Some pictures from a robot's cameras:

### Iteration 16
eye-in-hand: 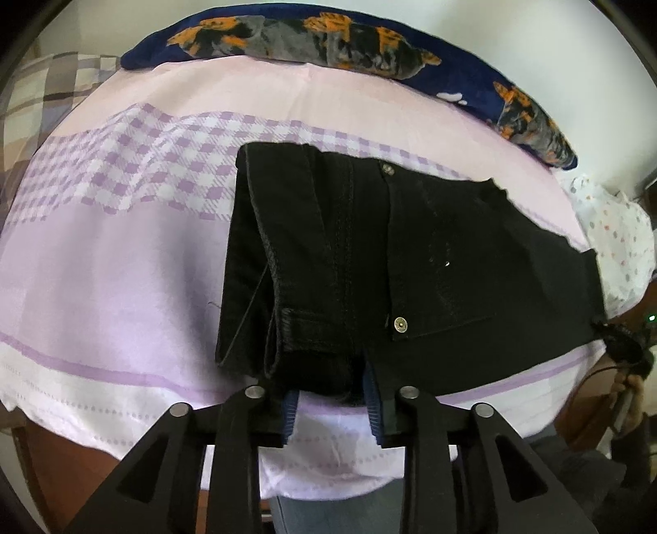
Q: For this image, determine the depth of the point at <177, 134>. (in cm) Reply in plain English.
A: 18.5 cm, roughly.
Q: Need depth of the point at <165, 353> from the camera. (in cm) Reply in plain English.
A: That's 11.6 cm.
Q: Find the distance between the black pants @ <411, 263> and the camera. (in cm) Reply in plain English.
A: Somewhere near 16.9 cm.

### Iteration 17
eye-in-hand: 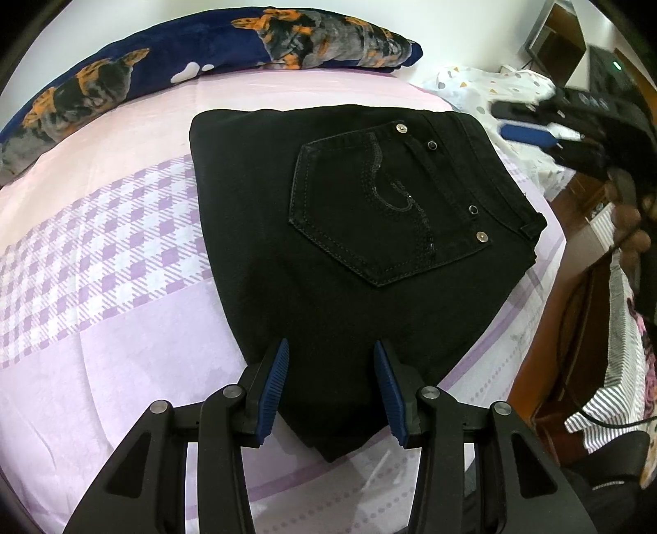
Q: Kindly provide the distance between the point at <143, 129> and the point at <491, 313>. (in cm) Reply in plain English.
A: approx 39.1 cm
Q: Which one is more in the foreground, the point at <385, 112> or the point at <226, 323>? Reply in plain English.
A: Should be the point at <226, 323>.
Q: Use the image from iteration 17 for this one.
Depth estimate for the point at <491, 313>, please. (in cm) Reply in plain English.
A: About 14.6 cm from the camera.

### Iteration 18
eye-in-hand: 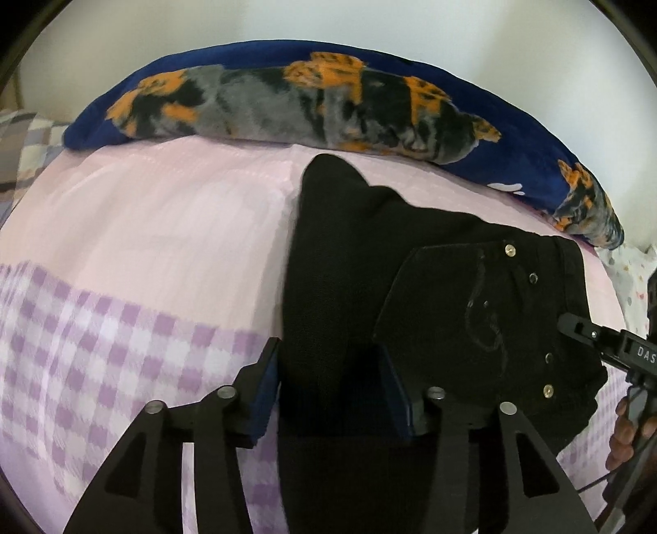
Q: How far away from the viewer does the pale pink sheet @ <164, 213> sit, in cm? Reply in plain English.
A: It's 15.3 cm away.
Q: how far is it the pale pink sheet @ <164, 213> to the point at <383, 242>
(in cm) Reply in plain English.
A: About 15.4 cm.
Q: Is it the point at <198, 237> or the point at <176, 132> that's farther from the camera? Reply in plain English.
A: I think the point at <176, 132>.
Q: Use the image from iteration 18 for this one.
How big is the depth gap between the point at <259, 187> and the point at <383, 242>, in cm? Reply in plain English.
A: I'd say 4.8 cm.
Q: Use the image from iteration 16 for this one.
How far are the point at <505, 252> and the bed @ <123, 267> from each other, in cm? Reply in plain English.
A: Estimated: 32.6 cm.
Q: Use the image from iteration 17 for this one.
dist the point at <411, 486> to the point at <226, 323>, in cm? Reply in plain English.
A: Straight line: 14.7 cm.
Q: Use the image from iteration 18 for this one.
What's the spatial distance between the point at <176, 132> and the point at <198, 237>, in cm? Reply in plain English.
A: Best guess: 14.4 cm.
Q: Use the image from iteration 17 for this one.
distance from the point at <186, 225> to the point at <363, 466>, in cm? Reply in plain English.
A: They're about 19.0 cm apart.
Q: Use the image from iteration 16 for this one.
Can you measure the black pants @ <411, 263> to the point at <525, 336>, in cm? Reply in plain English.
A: Just about 14.5 cm.
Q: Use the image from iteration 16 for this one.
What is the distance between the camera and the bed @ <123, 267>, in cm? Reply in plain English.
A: Around 12.9 cm.
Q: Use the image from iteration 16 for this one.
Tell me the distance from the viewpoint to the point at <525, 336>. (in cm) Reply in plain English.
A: Roughly 18.2 cm.
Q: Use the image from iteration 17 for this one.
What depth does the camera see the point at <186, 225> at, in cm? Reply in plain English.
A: Somewhere near 15.6 cm.
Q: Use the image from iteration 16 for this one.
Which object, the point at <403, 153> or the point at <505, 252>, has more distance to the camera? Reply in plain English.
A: The farther one is the point at <403, 153>.
